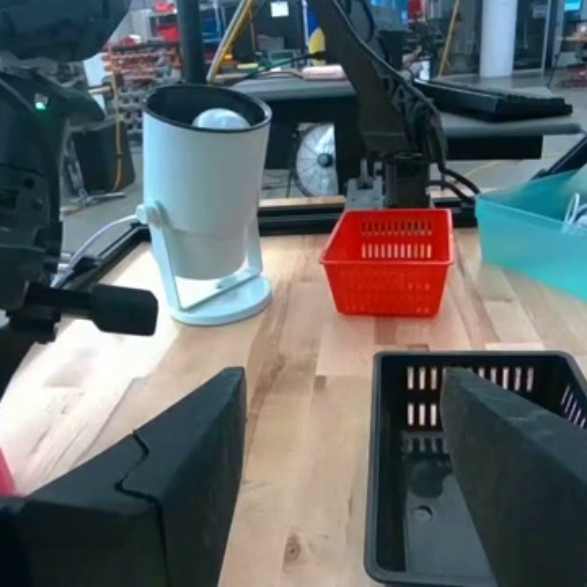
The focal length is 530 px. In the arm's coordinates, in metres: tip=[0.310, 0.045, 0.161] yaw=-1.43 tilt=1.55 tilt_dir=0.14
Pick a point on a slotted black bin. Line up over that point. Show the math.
Slotted black bin: at (421, 537)
Spot straight below the gripper: below the picture
Error right in the picture ≈ 0.037 m
Error up in the picture ≈ 0.108 m
Picture right, in the arm's axes = (cos(yaw), sin(yaw)) = (cos(-1.43), sin(-1.43)) = (0.140, -0.990)
Picture up, in the arm's axes = (-sin(yaw), cos(yaw)) = (0.990, 0.140)
Move = error right × picture right + error up × picture up = 0.037 × (0.140, -0.990) + 0.108 × (0.990, 0.140) = (0.112, -0.022) m
New position = tip + move = (0.310, 0.045) + (0.112, -0.022) = (0.422, 0.023) m
Distance to move = √(0.112² + (-0.022)²) = 0.114 m
Lined up to begin with (within 0.02 m)? 0.114 ≥ 0.02, so no
